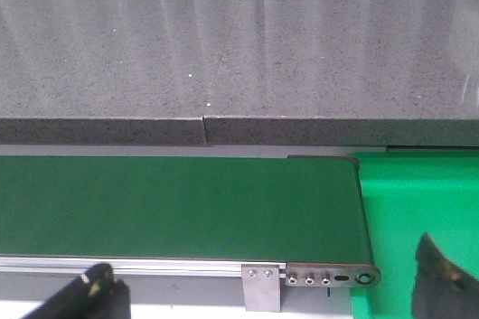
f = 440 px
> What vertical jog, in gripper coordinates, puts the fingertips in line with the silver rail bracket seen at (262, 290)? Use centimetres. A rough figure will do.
down 18
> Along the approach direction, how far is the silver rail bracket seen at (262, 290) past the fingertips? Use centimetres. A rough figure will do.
24
